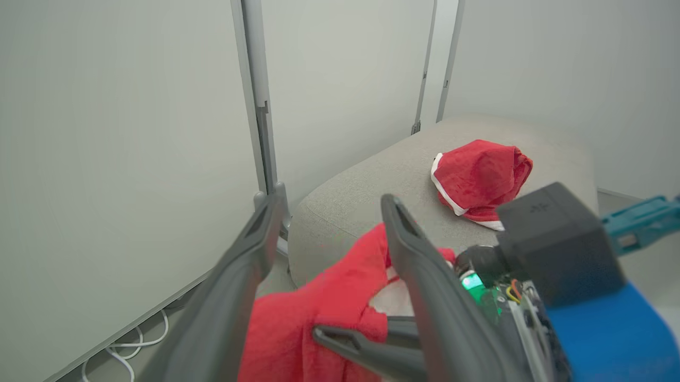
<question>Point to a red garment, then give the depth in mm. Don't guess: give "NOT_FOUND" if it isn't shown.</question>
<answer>(x=319, y=303), 154 millimeters</answer>
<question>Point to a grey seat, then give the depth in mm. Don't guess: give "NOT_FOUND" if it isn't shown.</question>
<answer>(x=372, y=186), 586 millimeters</answer>
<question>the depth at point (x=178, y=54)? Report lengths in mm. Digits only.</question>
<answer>509</answer>
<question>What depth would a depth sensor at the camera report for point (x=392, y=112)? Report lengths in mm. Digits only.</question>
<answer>1317</answer>
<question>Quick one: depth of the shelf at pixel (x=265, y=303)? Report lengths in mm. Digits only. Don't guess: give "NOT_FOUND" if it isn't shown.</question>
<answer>NOT_FOUND</answer>
